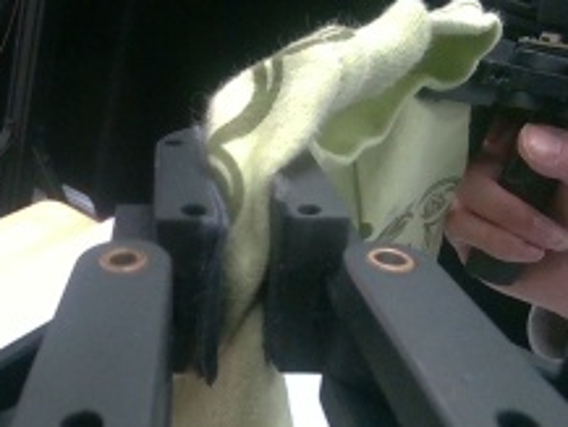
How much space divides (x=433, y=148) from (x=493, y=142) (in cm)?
6.3

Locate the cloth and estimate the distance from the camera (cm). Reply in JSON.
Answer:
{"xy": [244, 176], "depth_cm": 10.2}

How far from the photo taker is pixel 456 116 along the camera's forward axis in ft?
0.727

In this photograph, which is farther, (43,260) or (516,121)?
(43,260)

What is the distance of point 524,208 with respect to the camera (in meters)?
0.269

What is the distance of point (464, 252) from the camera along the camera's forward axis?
298 millimetres

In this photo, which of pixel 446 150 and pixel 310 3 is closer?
pixel 446 150

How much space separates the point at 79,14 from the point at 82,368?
1.523m

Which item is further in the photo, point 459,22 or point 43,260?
point 43,260

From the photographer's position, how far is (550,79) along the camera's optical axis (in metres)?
0.218

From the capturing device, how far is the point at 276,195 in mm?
94

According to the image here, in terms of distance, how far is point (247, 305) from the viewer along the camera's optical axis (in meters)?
0.097

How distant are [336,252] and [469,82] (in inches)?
5.55

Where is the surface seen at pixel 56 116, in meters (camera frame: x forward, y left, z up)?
(1.524, 0.640, 0.274)

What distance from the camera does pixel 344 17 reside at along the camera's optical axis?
1.242m

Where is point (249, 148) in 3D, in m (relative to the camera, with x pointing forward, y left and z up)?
(0.106, 0.007, 0.012)

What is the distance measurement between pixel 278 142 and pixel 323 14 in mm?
1222

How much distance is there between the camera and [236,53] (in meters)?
1.342
